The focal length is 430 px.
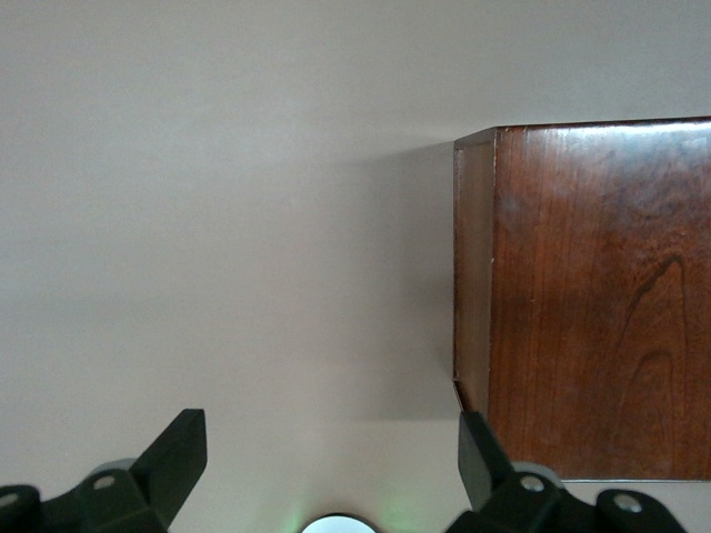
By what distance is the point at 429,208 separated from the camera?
582mm

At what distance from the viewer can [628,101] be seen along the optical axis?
539 millimetres

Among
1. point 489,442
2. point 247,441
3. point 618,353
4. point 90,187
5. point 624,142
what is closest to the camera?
point 489,442

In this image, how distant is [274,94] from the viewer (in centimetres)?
55.9

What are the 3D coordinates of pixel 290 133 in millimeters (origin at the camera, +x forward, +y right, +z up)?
(570, -91, 182)

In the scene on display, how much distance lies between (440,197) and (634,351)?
291mm

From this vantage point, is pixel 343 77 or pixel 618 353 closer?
pixel 618 353

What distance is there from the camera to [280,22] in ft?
1.768

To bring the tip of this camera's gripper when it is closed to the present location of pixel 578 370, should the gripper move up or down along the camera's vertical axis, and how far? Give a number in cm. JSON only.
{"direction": "down", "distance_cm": 3.0}

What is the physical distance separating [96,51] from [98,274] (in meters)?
0.304

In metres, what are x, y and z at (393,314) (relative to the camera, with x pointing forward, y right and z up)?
(0.619, 0.050, -0.062)

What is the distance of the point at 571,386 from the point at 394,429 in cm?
32.4

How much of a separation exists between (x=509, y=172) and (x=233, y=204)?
0.380m

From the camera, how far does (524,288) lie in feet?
1.262

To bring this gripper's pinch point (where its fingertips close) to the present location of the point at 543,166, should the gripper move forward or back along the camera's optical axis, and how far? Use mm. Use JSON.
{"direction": "forward", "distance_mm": 196}

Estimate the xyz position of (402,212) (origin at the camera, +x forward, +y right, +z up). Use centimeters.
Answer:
(58.5, 5.9, 8.0)

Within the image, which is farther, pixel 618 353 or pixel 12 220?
pixel 12 220

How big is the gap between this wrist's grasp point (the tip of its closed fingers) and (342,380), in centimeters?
49.4

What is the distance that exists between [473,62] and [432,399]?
0.469 m

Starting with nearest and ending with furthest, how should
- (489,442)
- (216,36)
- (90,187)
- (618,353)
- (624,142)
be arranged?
1. (489,442)
2. (624,142)
3. (618,353)
4. (216,36)
5. (90,187)

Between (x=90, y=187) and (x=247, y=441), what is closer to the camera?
(x=90, y=187)

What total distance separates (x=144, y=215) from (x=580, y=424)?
1.957 feet

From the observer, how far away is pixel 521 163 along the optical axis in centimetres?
36.1

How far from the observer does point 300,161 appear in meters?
0.577

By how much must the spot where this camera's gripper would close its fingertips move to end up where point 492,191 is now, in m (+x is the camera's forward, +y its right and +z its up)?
(0.209, 0.126, 0.132)

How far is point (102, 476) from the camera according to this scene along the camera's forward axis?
0.353ft

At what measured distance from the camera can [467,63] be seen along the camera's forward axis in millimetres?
539
